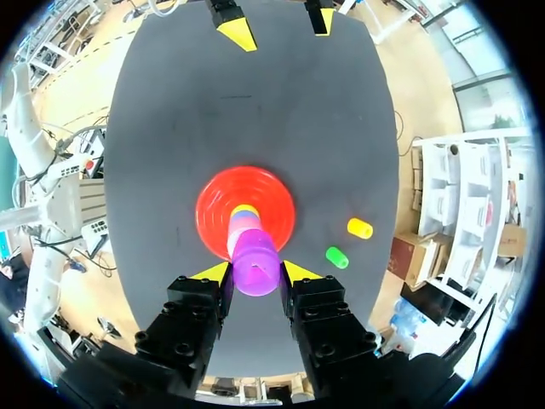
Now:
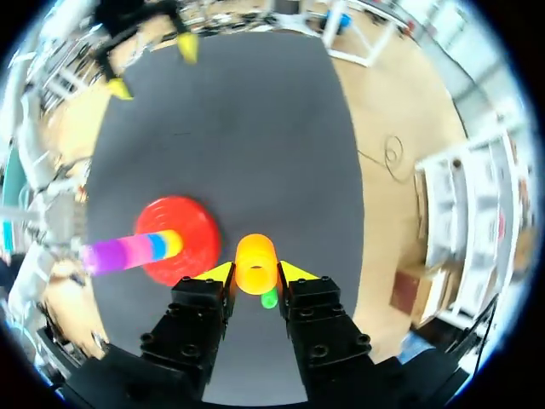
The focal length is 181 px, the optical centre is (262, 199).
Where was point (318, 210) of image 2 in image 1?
[373, 182]
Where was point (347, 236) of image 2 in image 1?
[390, 205]
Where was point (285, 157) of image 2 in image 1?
[350, 133]
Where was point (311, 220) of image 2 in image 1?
[368, 190]
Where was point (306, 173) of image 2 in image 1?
[366, 150]
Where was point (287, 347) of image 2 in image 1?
hidden
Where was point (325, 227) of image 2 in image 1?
[377, 196]
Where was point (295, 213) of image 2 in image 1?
[358, 184]
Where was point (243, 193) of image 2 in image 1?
[317, 165]
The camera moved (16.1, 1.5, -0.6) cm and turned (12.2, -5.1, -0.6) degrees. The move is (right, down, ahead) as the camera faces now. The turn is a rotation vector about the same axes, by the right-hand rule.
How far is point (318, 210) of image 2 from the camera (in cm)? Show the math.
In image 1: (373, 182)
Lens distortion: too large to triangulate
Depth by eye ≈ 31.0 cm
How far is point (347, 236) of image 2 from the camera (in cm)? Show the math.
In image 1: (390, 205)
Lens distortion: too large to triangulate
Depth by eye ≈ 30.4 cm
